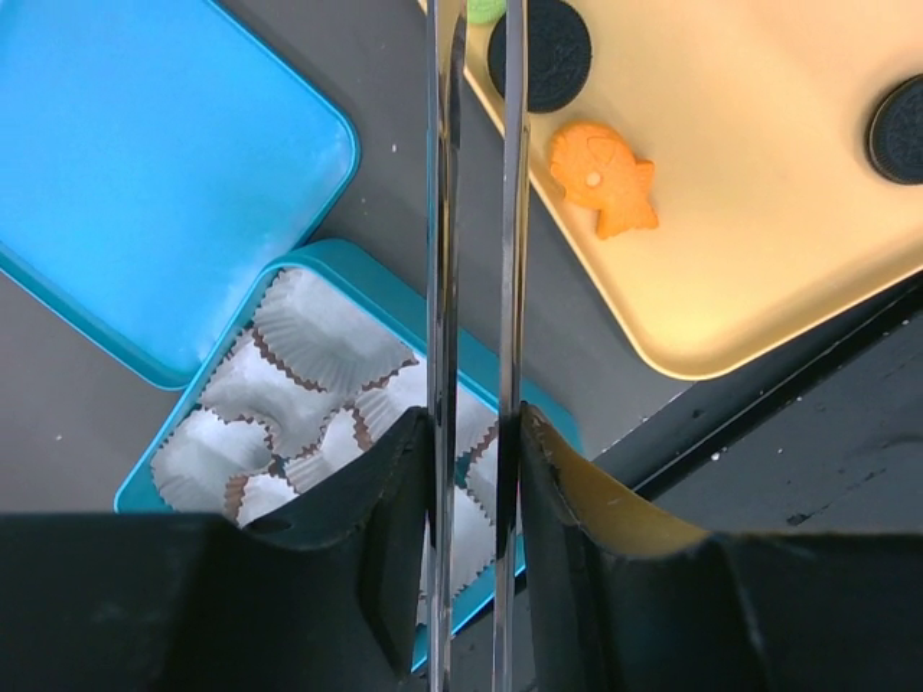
> If you reflected this image in a mirror held along its side edge, would the reflection show the fish-shaped cookie at <594, 165> to the left or right of the black cookie at <896, 129>?
right
> If the image is rotated 180 degrees, which side of the black cookie at <896, 129> does the fish-shaped cookie at <594, 165> end up on: right or left?
right
